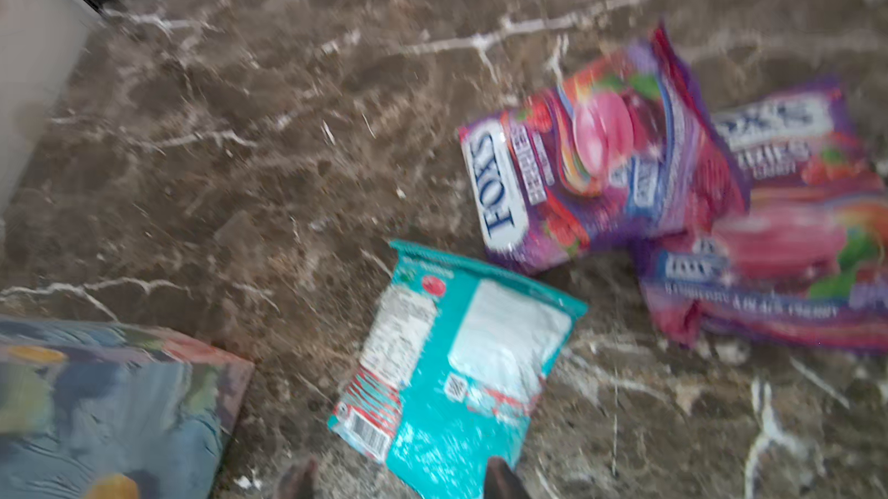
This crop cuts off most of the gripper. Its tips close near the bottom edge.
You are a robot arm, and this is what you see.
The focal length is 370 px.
Compared with the jaws, is the teal packet @ (470,331) on the left or the right? Answer: right
would 56mm of forward travel leave the gripper short of the teal packet @ (470,331)
(Y/N) Answer: Y
